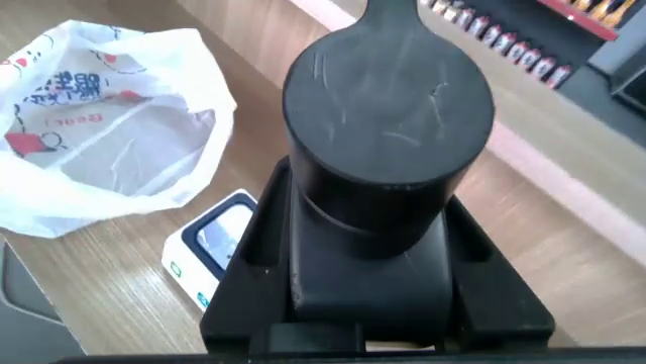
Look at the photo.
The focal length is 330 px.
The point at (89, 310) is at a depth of thirty-three centimetres.
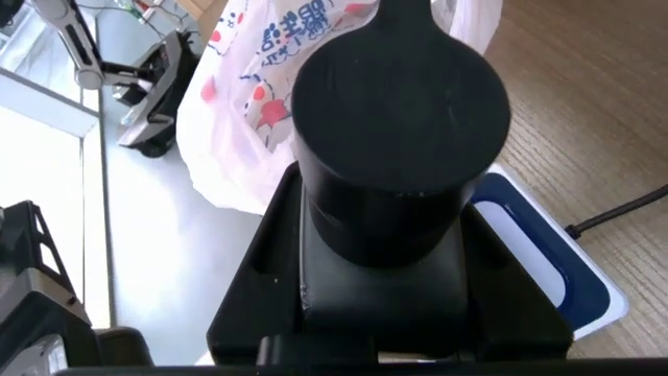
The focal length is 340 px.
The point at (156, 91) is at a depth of one hundred eighty centimetres.
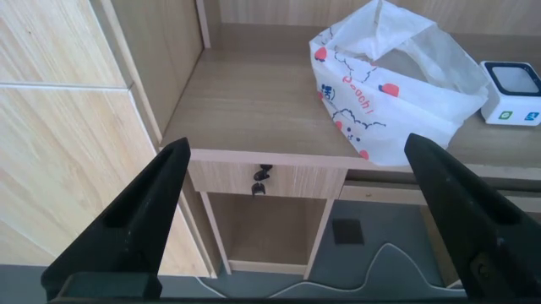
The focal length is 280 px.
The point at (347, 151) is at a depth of forty-six centimetres.
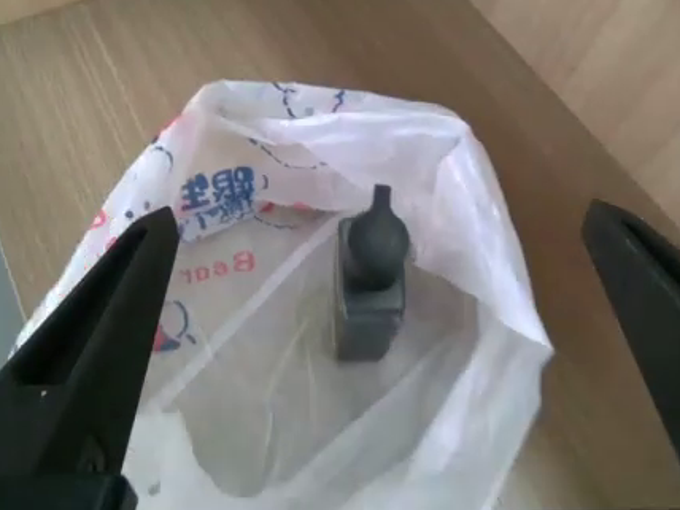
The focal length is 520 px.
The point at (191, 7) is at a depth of forty-nine centimetres.
